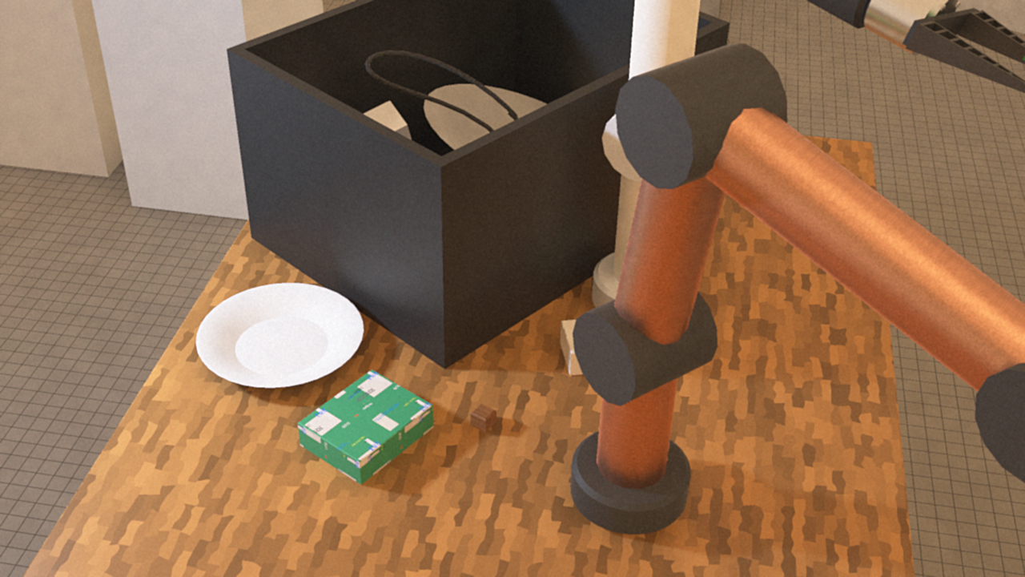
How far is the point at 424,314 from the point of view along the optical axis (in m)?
1.15

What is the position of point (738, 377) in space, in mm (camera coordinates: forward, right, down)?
(1161, 211, 82)

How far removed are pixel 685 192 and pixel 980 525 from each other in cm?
138.8

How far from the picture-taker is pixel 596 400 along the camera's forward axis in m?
1.13

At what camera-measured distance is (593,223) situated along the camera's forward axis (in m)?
1.24

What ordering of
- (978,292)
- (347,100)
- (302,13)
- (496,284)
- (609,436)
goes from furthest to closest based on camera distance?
1. (302,13)
2. (347,100)
3. (496,284)
4. (609,436)
5. (978,292)

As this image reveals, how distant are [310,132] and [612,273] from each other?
323mm

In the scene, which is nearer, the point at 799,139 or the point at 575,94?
the point at 799,139

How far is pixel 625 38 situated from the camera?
1.35 metres

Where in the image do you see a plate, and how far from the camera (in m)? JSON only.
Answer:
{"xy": [279, 335], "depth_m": 1.191}

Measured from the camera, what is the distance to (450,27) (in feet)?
4.56

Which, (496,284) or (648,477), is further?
(496,284)

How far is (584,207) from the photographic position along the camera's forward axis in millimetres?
1214

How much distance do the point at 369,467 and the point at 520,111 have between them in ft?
1.76

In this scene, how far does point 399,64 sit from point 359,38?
7.2 cm

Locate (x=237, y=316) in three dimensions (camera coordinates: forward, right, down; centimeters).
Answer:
(120.1, -26.5, 2.7)

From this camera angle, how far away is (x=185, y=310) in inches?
93.04

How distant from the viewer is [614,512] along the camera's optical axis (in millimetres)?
988
